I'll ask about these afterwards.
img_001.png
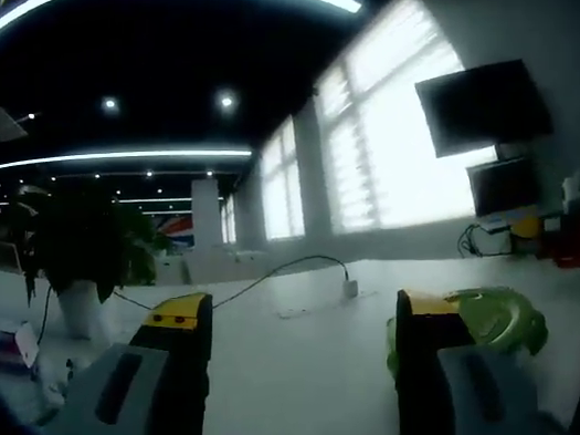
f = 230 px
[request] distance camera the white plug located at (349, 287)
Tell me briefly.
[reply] About 611 mm.
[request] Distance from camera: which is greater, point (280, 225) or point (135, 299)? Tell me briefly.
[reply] Looks like point (280, 225).
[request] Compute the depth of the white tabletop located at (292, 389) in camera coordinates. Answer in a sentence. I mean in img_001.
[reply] Its depth is about 229 mm.
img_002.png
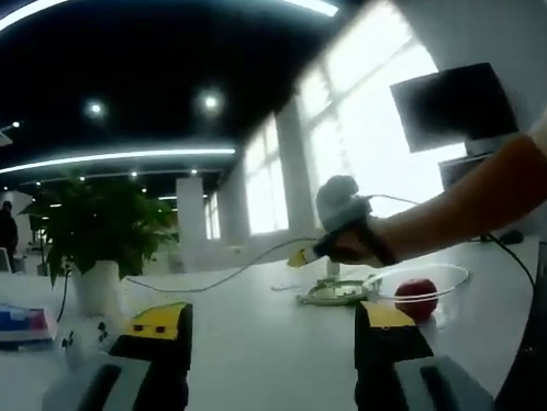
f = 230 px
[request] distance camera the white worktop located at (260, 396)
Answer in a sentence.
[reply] That's 161 mm.
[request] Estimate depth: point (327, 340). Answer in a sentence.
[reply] Its depth is about 270 mm.
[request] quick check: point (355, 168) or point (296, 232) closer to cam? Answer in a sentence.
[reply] Point (355, 168) is closer.
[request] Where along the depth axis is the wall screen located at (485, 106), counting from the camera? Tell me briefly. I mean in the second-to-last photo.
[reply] 633 mm.
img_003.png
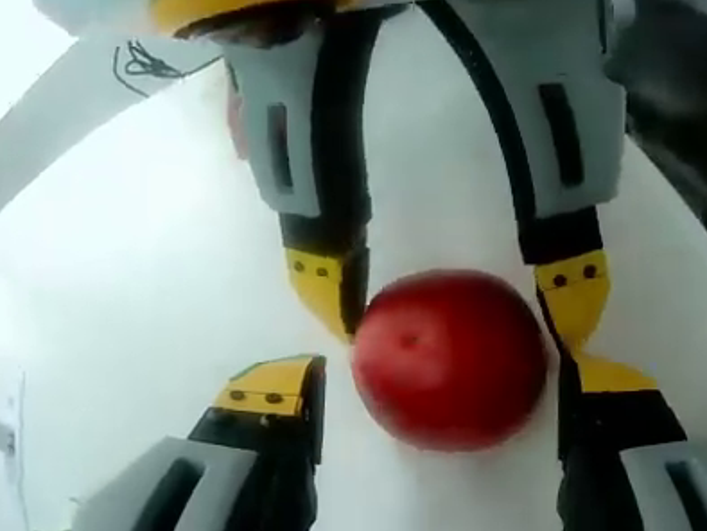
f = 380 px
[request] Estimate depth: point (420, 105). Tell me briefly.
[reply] 249 mm from the camera.
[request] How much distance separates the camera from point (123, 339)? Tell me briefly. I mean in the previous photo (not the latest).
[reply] Around 67 mm.
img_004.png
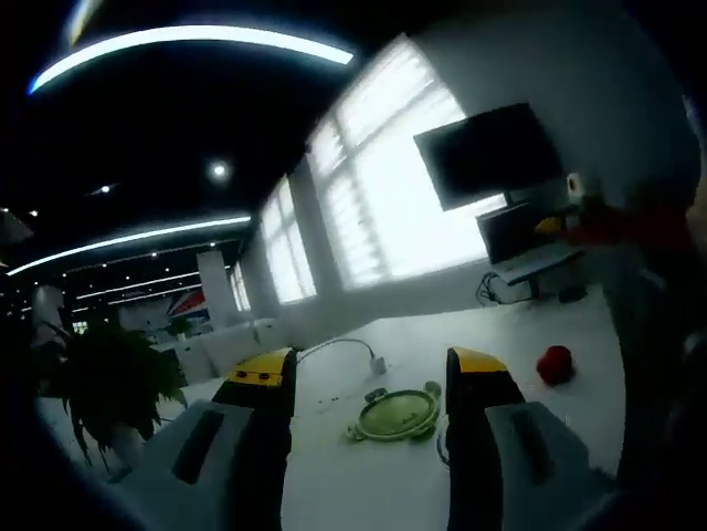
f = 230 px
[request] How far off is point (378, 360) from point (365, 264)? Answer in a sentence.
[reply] It comes to 1518 mm.
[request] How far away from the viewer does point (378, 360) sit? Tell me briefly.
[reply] Estimated at 591 mm.
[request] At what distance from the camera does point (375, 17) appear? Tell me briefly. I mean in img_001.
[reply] Estimated at 1459 mm.
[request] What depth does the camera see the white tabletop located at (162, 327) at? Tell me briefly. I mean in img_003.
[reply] 229 mm or so.
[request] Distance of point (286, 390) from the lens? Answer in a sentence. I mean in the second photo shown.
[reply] Point (286, 390) sits about 168 mm away.
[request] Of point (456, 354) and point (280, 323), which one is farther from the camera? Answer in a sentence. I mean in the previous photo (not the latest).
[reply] Point (280, 323) is deeper.
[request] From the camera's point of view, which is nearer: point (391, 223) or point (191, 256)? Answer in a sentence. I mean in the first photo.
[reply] I'd say point (191, 256).
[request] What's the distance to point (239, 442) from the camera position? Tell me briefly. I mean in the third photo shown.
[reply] Maybe 75 mm.
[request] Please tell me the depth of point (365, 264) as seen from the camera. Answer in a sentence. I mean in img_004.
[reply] I'd estimate 2097 mm.
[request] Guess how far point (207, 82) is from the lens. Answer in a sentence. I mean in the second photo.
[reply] The depth is 2650 mm.
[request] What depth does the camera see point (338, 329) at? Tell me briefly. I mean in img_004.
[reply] Approximately 2632 mm.
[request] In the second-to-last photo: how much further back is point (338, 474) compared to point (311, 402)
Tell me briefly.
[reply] 40 mm.
